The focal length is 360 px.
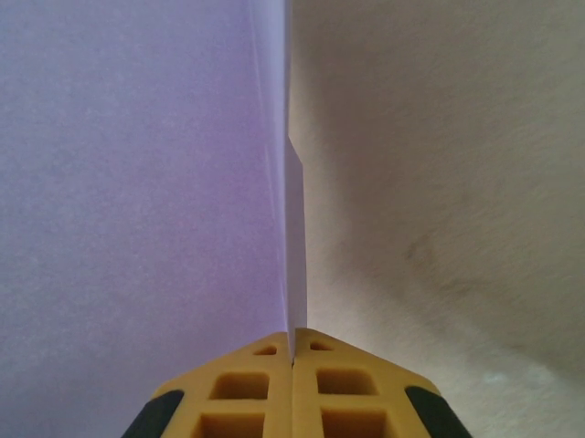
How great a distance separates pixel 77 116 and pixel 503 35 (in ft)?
0.409

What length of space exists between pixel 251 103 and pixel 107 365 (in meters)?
0.107

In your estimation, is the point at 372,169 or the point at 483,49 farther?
the point at 372,169

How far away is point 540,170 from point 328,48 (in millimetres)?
64

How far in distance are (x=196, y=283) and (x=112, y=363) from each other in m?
0.044

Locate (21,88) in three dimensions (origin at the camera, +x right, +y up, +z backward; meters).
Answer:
(-0.090, 0.043, -0.119)

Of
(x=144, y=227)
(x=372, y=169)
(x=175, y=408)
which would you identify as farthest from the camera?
(x=144, y=227)

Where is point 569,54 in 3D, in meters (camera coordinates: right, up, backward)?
(0.050, 0.029, -0.063)

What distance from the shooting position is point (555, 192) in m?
0.070

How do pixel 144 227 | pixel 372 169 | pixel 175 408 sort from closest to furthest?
1. pixel 175 408
2. pixel 372 169
3. pixel 144 227

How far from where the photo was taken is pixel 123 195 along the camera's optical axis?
122 mm

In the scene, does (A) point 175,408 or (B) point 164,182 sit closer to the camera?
(A) point 175,408

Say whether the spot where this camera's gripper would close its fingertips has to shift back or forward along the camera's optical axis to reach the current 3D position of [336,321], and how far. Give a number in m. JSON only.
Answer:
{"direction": "forward", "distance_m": 0.040}

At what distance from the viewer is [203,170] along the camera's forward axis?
0.122 metres

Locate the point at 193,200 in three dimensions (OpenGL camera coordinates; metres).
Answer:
(-0.033, 0.006, -0.122)

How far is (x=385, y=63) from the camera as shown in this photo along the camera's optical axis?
0.091m

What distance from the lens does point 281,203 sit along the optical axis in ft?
0.406

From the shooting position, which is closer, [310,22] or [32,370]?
[310,22]

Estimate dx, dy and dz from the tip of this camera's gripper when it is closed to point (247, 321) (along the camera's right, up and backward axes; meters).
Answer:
(-0.016, -0.003, -0.034)

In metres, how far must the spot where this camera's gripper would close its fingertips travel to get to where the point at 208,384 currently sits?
0.032

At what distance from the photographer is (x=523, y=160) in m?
0.073

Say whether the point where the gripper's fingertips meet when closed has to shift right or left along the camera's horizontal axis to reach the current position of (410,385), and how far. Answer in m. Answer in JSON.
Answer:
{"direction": "right", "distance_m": 0.021}

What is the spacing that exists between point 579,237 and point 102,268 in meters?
0.135

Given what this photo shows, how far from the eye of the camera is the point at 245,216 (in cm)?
12.3

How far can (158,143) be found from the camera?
0.121 m

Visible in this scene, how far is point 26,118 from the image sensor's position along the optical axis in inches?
4.72

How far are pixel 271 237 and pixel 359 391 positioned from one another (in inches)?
2.47
